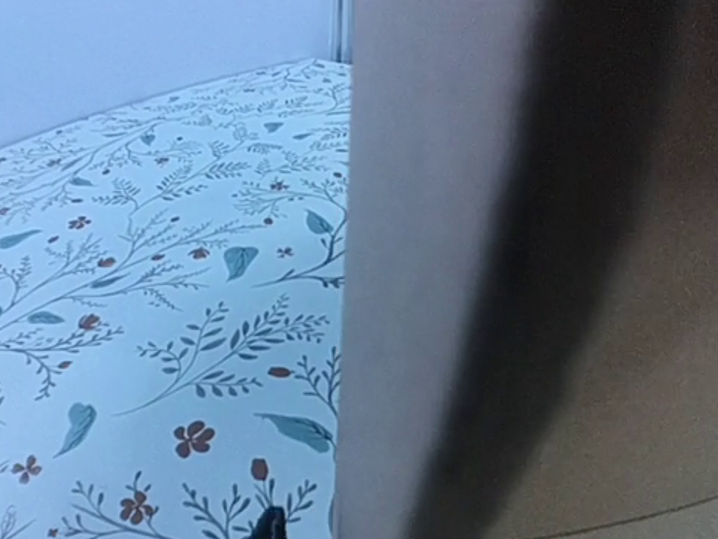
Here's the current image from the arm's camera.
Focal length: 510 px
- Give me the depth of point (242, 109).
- Around 50.9 centimeters.
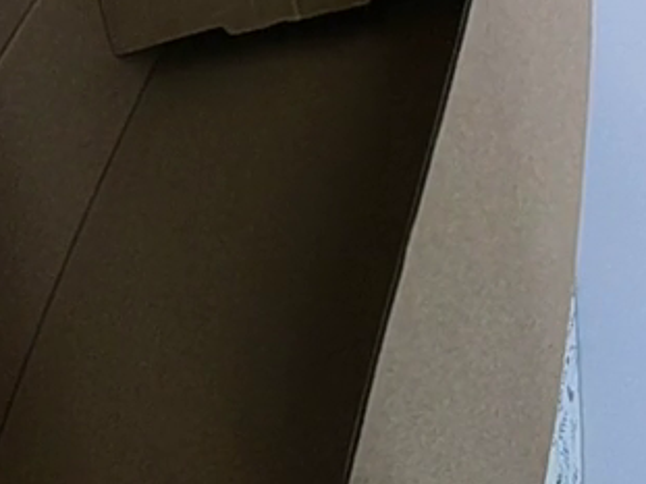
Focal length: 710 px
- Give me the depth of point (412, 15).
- Around 21.1 centimeters.
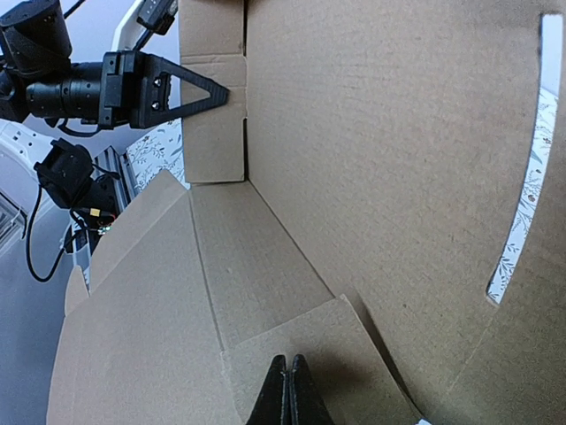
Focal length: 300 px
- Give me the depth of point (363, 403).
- Around 8.7 centimeters.
